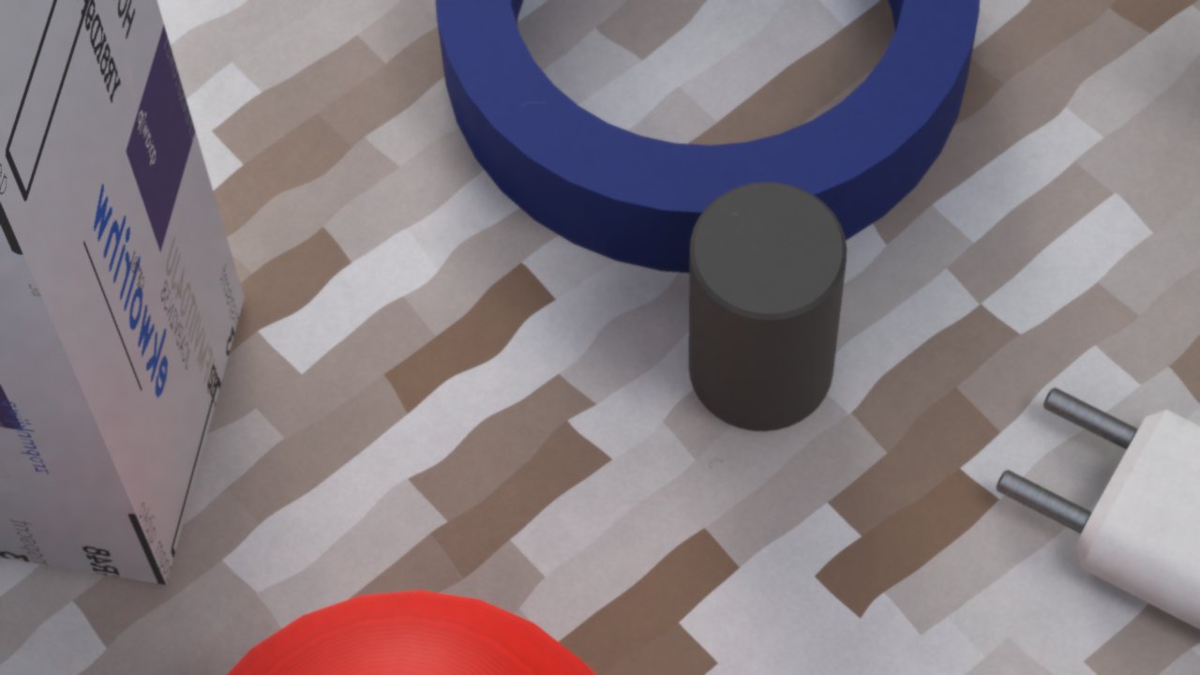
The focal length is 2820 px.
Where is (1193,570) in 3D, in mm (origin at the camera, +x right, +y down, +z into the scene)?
(104, 41, 492)

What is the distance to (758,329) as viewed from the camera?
0.48 metres

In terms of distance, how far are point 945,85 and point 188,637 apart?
0.17m

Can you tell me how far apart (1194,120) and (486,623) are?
0.636ft

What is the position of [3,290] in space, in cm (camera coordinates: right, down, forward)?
(-8.7, -0.7, 41.0)

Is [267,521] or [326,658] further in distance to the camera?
[267,521]

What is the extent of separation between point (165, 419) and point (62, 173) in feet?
0.29

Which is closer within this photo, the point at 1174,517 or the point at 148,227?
the point at 148,227

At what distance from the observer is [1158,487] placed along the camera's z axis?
0.50 meters

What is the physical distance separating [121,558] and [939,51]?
0.585 feet

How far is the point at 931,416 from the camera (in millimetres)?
523

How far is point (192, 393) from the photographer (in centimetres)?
50.8

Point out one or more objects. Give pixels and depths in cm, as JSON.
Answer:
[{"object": "cylinder", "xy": [765, 305], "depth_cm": 48.2}]

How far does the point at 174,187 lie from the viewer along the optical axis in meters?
0.47

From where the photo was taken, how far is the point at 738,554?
512 mm

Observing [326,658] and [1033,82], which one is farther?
[1033,82]

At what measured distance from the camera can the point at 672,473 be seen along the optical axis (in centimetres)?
51.9

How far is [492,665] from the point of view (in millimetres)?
432
